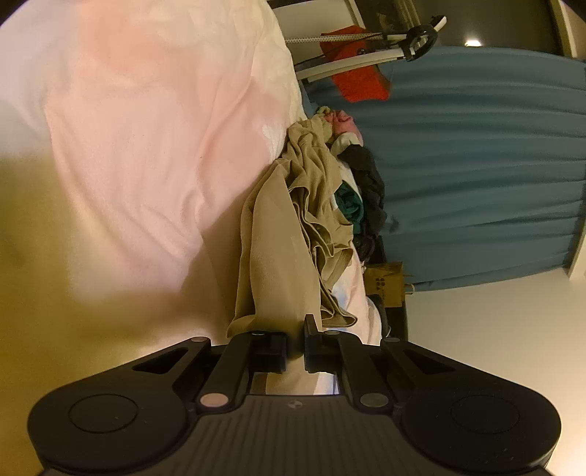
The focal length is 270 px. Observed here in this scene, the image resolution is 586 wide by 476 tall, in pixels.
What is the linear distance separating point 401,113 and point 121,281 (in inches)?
59.15

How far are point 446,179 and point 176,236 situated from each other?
64.88 inches

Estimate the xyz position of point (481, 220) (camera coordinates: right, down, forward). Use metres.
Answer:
(1.226, -0.234, 1.490)

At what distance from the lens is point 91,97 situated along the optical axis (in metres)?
0.094

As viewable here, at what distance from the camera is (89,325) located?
9.7 cm

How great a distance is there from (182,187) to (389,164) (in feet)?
4.916

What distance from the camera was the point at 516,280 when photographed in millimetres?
1683

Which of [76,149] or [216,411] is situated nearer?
[216,411]

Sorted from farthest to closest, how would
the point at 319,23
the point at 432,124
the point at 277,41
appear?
the point at 432,124, the point at 319,23, the point at 277,41

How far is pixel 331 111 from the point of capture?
1178 millimetres

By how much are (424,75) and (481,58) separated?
353 millimetres

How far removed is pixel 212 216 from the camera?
0.627ft

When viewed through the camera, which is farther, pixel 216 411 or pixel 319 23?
pixel 319 23

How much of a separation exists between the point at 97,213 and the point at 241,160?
14.9cm

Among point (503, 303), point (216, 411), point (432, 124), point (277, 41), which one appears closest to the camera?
point (216, 411)

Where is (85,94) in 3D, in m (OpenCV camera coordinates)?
(-0.108, -0.083, 0.091)

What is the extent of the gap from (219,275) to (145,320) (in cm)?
7.2

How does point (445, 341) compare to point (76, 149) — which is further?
point (445, 341)

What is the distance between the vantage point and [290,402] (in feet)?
0.198

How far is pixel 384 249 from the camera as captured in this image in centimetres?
185.9

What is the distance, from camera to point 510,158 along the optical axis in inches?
46.57

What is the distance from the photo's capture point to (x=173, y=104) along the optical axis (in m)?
0.155

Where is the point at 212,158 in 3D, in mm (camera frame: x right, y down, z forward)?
(-64, -77, 199)
